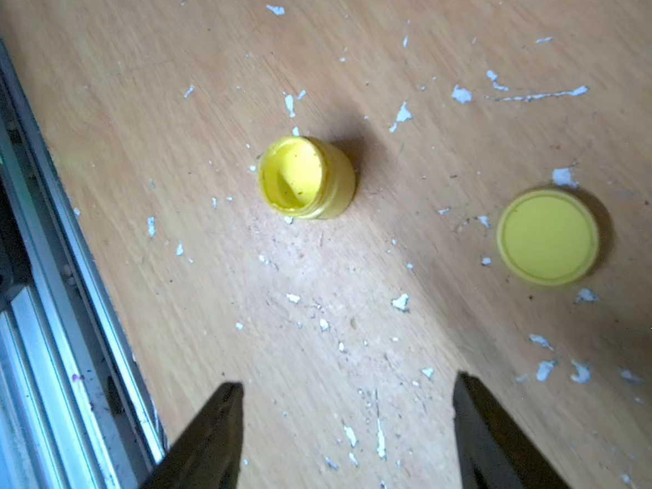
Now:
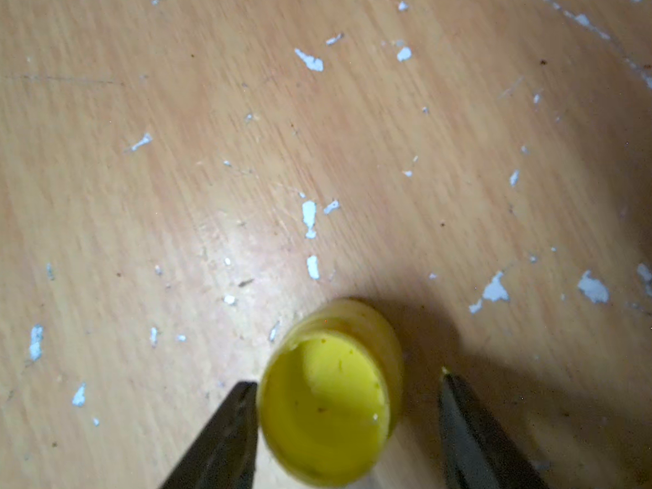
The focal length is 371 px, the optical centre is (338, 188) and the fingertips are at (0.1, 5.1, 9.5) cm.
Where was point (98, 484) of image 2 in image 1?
[198, 295]
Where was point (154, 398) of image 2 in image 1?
[220, 237]
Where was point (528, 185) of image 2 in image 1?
[414, 43]
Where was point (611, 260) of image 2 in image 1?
[470, 73]
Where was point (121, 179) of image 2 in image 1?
[181, 117]
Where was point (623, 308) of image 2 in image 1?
[481, 101]
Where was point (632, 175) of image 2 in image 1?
[476, 16]
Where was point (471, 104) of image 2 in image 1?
[374, 4]
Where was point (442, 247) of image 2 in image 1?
[369, 98]
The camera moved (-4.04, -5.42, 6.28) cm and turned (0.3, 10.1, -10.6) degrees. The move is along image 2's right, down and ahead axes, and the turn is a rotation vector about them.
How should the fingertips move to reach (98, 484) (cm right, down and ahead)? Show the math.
Same point in image 1: (198, 295)
Lens distortion: small
Without the rotation = (198, 295) rotated by (-0.3, -10.1, 10.6) degrees = (97, 271)
Disparity in y = 271 - 484 = -213 px
Pixels from centre = 271 - 188 = 83 px
Depth = (focal length * move down - pixels from centre * move ahead) / disparity = (371 * (-5.42) - 83 * 6.28) / (-213) = (-2010.82 - 521.24) / (-213) = -2532.06 / (-213) = 11.9 cm
Right of the camera: about -7.8 cm
Down from the camera: about 8.9 cm
From the fingertips = (right, down, depth) - fingertips = (-7.8, 8.9, 11.9) - (0.1, 5.1, 9.5) = (-7.9, 3.8, 2.4) cm
If I closed now, would that point be between the fingertips? no
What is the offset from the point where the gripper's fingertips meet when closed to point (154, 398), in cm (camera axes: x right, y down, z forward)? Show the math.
Same point in image 1: (220, 237)
Lens distortion: small
Without the rotation = (220, 237) rotated by (-0.3, -10.1, 10.6) degrees = (135, 212)
Disparity in y = 212 - 398 = -186 px
Pixels from centre = 212 - 188 = 24 px
Depth = (focal length * move down - pixels from centre * move ahead) / disparity = (371 * (-5.42) - 24 * 6.28) / (-186) = (-2010.82 - 150.72) / (-186) = -2161.54 / (-186) = 11.6 cm
Right of the camera: about -5.8 cm
Down from the camera: about 6.1 cm
From the fingertips = (right, down, depth) - fingertips = (-5.8, 6.1, 11.6) - (0.1, 5.1, 9.5) = (-5.9, 1.0, 2.1) cm
If I closed now, would that point be between the fingertips? no
